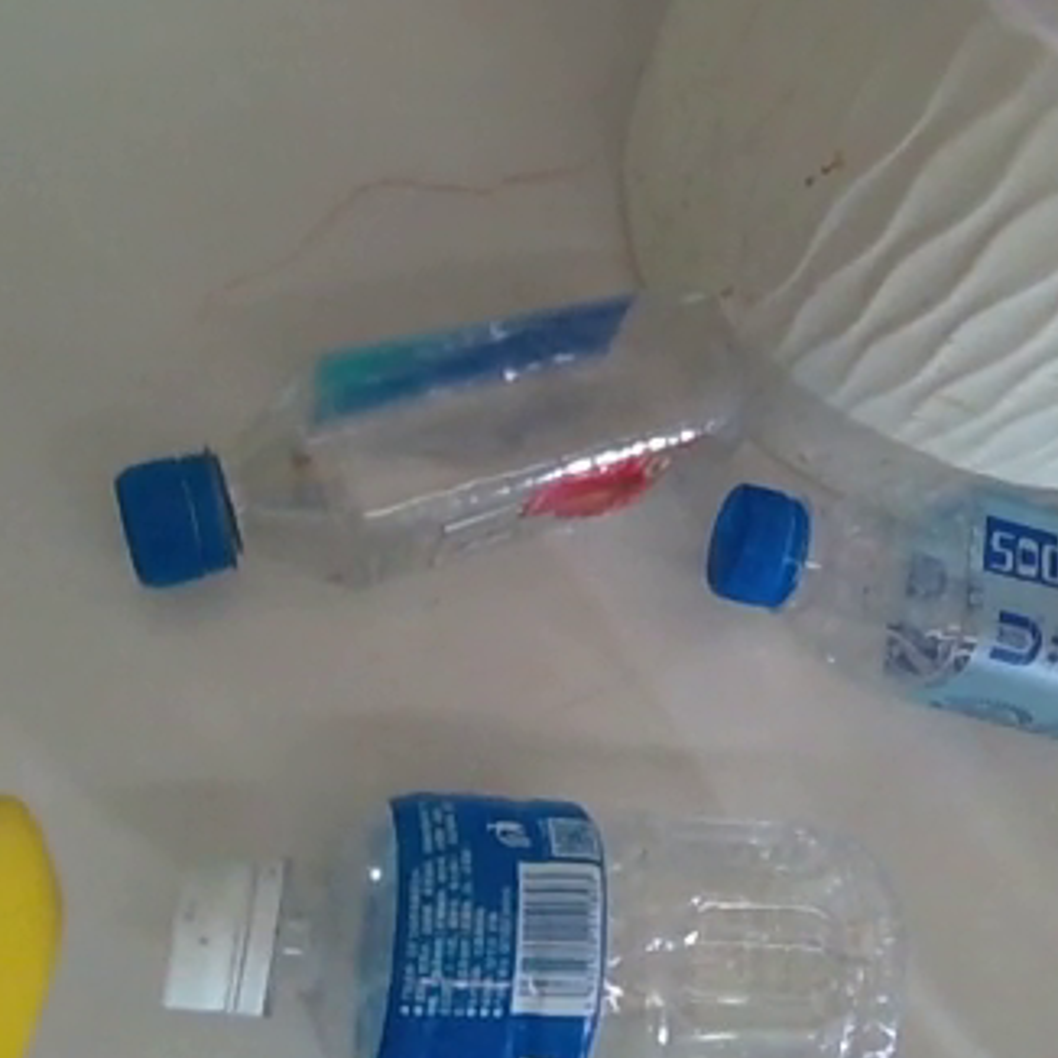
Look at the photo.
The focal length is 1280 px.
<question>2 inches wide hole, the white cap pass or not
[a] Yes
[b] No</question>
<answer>a</answer>
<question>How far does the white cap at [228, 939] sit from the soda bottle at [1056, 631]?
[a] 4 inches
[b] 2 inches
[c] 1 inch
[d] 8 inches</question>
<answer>d</answer>
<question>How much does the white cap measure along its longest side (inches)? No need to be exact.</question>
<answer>1 inch.</answer>
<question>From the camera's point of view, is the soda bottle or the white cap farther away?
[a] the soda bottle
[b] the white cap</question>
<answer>a</answer>
